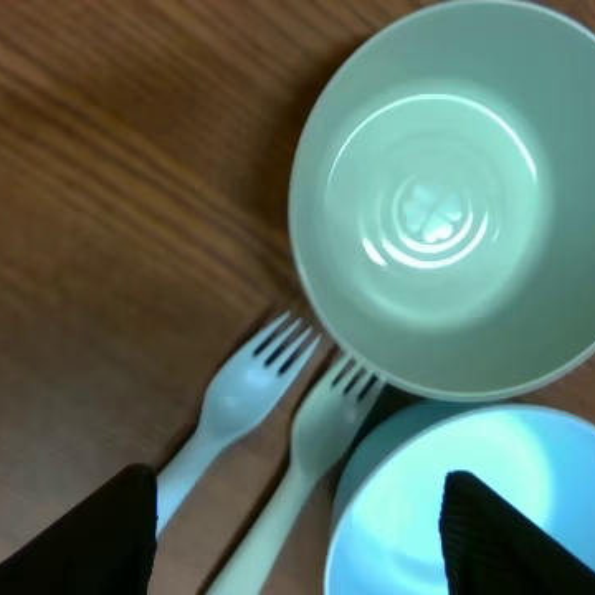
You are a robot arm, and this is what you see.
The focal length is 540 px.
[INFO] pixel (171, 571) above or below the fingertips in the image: Below
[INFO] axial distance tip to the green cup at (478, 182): 13.4 centimetres
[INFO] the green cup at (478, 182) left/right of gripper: Right
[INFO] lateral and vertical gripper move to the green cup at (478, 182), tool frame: 6.8 centimetres to the right, 2.2 centimetres up
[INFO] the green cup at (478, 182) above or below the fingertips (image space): Above
